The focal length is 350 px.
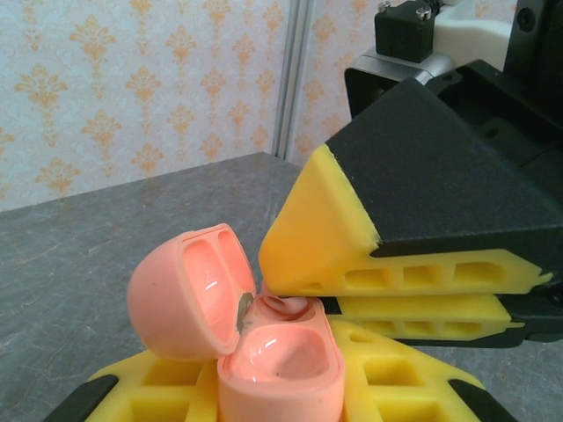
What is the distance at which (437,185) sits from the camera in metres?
0.07

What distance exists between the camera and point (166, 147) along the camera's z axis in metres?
0.63

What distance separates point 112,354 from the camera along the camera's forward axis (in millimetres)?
298

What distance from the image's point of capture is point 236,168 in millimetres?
714

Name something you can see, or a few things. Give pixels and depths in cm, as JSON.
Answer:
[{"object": "coral-pink charging case", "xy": [281, 374], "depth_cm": 6.4}]

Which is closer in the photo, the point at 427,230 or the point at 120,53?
the point at 427,230

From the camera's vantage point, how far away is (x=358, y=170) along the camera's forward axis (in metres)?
0.08

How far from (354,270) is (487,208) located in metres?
0.03

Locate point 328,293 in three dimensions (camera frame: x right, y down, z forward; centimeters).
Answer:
(1.3, 2.1, 8.8)

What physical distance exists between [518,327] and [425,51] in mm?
101

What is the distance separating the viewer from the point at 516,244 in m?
0.07

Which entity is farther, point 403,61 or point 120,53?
point 120,53

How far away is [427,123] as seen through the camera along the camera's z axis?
83 millimetres

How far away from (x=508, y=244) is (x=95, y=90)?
55.9cm

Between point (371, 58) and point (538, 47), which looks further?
point (371, 58)

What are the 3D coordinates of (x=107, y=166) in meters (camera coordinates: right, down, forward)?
(-0.273, -0.073, 0.555)

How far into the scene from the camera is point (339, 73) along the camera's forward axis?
71.4 centimetres

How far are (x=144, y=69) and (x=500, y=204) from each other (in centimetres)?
58.0
